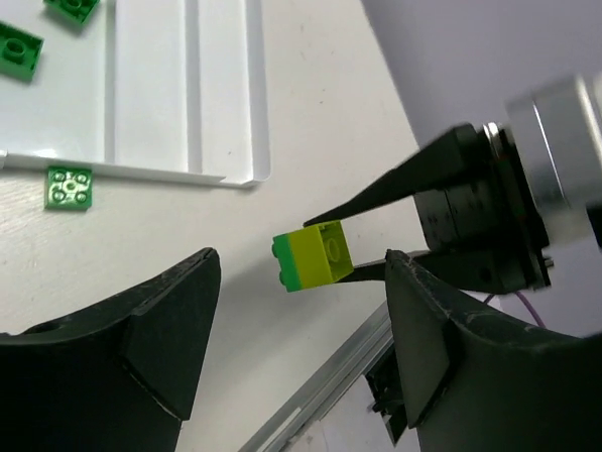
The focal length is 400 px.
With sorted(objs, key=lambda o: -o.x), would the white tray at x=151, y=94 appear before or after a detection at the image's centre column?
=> After.
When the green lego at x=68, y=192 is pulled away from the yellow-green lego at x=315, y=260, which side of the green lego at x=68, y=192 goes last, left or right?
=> Right.
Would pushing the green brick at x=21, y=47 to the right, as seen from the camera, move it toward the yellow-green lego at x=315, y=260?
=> Yes.
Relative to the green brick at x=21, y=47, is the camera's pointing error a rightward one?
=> Yes.
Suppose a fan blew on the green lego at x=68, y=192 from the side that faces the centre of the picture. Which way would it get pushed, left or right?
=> Left.
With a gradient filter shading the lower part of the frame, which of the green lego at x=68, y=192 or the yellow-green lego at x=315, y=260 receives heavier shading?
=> The yellow-green lego.
